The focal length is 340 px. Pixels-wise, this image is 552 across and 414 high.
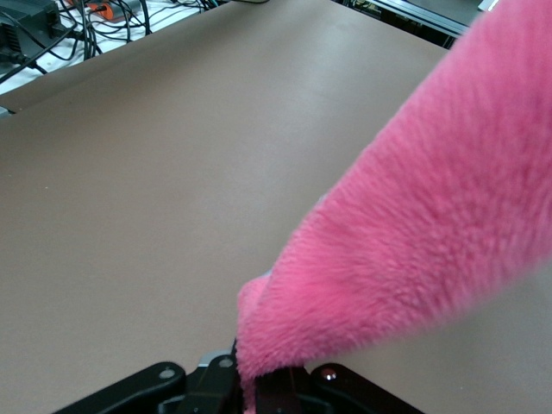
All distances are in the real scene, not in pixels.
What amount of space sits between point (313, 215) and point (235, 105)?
0.477m

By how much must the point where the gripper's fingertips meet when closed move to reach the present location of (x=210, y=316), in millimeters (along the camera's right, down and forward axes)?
(-52, 34, 141)

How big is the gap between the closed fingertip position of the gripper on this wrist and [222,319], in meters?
0.152

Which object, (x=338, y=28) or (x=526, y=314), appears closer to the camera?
(x=526, y=314)

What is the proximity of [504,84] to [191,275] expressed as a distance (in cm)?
30.0

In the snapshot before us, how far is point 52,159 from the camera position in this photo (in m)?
0.382

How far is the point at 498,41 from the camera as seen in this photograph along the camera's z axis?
8.2cm

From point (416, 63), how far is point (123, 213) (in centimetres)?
87.1

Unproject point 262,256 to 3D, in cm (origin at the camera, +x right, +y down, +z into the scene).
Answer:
(-1.7, 5.0, 36.4)

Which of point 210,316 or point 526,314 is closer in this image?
point 210,316

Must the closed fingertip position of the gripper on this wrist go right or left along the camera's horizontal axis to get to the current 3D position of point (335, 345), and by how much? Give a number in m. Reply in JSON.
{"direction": "right", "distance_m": 0.029}

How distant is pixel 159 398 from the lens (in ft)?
0.336

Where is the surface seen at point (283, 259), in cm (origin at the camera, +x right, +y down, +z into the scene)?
(0.2, 1.8, 12.5)

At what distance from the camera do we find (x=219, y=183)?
42.5 centimetres

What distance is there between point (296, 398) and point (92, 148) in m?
0.416

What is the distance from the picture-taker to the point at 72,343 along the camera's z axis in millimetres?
263

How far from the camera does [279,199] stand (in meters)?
0.430

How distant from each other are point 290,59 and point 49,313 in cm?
66.0

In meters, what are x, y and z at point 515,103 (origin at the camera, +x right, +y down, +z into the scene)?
(0.058, -0.026, 0.081)

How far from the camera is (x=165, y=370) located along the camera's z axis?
4.32 inches

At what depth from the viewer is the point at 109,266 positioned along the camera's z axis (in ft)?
1.029

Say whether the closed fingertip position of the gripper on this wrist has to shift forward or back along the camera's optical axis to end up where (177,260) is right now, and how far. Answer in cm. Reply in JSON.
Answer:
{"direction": "forward", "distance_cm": 17.1}

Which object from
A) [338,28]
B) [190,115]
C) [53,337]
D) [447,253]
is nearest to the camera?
[447,253]

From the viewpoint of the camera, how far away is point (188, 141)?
0.463 m

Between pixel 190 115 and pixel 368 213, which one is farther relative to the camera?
pixel 190 115

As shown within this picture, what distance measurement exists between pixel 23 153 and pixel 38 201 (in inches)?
3.15

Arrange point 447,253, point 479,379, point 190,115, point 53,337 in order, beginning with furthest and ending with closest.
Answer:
point 190,115, point 479,379, point 53,337, point 447,253
